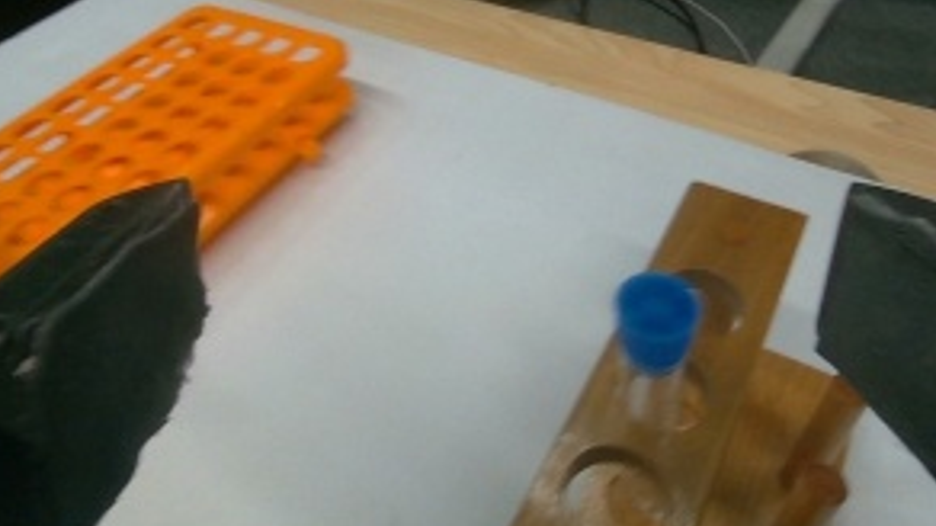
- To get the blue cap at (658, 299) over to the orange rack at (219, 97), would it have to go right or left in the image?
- left
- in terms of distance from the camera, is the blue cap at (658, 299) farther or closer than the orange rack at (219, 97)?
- closer
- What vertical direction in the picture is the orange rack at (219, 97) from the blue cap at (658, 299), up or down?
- up
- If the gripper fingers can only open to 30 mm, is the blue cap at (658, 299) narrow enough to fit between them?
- yes
